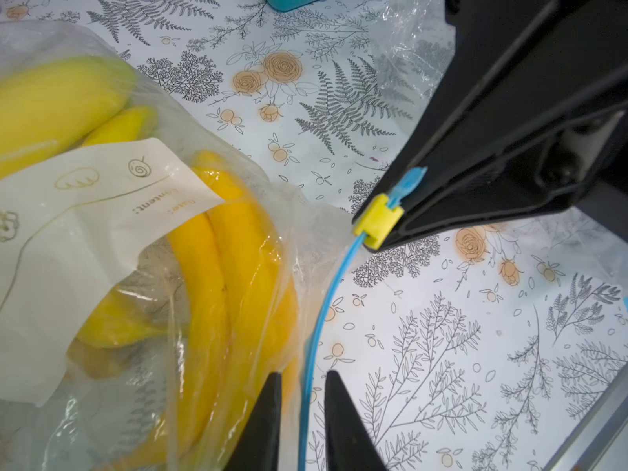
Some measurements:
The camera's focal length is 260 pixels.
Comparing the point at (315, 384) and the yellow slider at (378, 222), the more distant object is the point at (315, 384).
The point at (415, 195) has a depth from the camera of 8.8 cm.
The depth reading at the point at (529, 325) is 22.6 cm.
